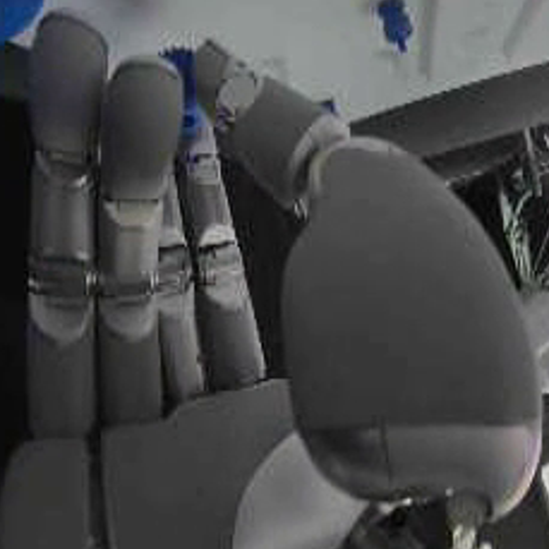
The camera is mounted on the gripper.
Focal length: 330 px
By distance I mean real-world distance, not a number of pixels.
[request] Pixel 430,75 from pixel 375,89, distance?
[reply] 43 mm
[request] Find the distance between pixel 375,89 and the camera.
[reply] 222 mm
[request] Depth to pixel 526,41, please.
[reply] 163 mm
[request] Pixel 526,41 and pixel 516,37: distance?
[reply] 29 mm
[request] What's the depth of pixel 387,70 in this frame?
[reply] 194 mm
